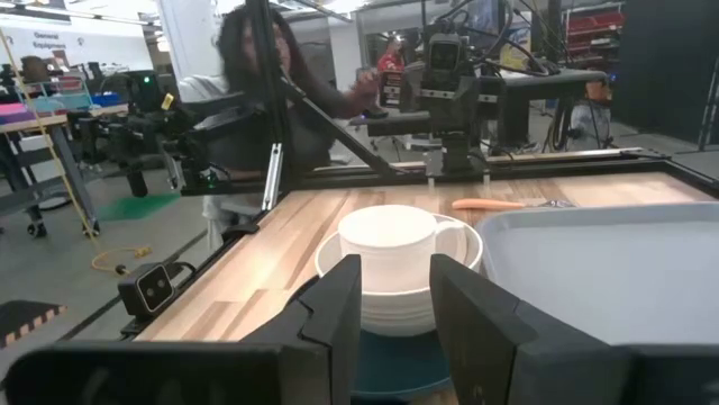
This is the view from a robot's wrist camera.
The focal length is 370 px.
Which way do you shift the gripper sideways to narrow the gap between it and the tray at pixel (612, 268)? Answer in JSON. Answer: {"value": "right"}
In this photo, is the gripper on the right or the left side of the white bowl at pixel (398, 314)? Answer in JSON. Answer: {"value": "left"}
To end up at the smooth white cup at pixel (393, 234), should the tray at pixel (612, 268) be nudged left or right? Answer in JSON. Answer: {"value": "left"}
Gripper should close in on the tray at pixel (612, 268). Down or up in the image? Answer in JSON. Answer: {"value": "down"}
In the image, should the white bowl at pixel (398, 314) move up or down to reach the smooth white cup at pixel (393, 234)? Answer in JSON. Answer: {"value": "up"}
